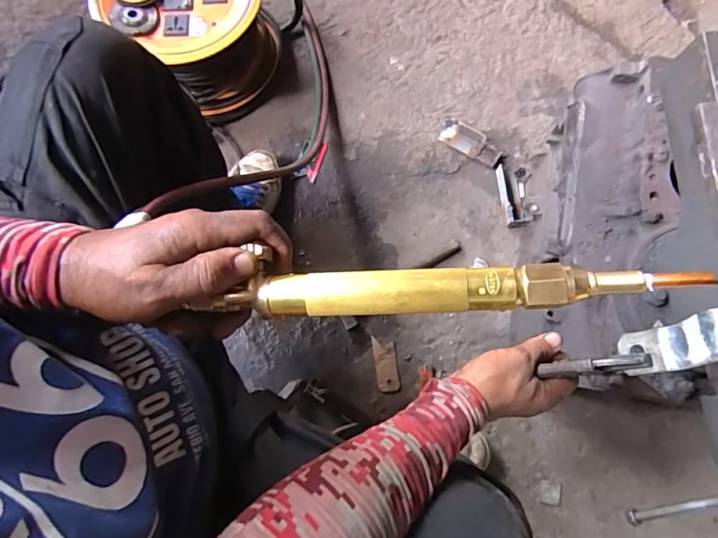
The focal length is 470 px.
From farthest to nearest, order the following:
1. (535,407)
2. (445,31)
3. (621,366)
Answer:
(445,31) → (535,407) → (621,366)

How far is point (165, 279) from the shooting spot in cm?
27.6

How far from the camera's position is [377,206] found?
3.012 ft

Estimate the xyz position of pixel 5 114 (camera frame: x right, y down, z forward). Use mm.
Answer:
(-325, -143, 442)

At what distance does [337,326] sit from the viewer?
0.867 m

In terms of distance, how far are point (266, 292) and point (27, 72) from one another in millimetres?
337

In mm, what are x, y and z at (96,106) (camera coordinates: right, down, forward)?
(-248, -155, 451)

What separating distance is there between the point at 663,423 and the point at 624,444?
0.265ft

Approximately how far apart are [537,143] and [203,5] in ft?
2.209

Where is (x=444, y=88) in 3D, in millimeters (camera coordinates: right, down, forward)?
(181, -381, 975)

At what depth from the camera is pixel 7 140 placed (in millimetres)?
441

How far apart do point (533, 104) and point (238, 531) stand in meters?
0.932

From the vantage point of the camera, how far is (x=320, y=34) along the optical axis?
1024 millimetres

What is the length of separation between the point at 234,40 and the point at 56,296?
26.37 inches

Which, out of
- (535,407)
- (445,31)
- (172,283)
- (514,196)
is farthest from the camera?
(445,31)

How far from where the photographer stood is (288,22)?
1019mm

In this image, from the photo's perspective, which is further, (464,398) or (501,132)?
(501,132)

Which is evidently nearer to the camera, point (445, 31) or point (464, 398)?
point (464, 398)

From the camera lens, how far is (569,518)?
0.788 metres

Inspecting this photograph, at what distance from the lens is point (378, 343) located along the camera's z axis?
2.823 feet

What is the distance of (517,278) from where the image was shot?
0.922ft

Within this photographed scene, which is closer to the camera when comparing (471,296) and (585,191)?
(471,296)

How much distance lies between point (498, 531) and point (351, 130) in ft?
2.575
